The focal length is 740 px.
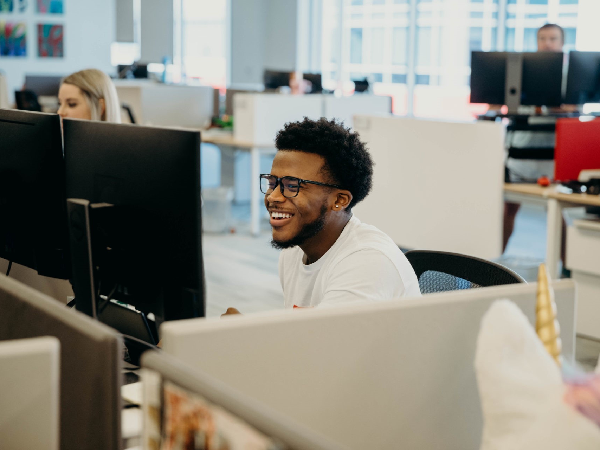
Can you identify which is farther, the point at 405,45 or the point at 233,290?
the point at 405,45

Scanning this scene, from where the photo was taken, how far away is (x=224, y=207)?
18.9ft

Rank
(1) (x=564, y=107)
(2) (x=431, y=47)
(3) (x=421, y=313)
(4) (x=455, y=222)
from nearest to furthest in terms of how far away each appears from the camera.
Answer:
(3) (x=421, y=313) → (4) (x=455, y=222) → (1) (x=564, y=107) → (2) (x=431, y=47)

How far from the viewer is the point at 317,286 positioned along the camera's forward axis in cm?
150

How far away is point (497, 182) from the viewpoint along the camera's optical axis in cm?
355

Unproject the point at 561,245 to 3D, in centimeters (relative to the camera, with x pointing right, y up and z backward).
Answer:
(145, -11, -412)

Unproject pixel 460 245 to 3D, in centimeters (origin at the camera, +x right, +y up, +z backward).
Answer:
(81, -10, -376)

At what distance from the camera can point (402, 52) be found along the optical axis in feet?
26.4

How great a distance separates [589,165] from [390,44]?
191 inches

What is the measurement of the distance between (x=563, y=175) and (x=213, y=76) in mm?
8259

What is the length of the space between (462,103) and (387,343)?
23.8 ft

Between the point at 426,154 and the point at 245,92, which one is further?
the point at 245,92

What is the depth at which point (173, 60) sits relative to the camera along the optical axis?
1159cm

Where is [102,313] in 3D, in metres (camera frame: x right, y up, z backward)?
(-0.39, -0.18, -1.48)

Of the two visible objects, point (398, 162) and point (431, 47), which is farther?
point (431, 47)

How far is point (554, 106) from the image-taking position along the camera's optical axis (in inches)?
181

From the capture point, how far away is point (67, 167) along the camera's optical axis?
54.9 inches

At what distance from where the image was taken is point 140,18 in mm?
11899

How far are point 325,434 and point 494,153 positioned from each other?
296 cm

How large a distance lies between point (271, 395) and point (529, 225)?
236 inches

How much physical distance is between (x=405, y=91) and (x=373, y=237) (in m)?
6.82

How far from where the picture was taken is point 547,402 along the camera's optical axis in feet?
2.12

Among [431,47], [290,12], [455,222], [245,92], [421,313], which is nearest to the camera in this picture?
[421,313]
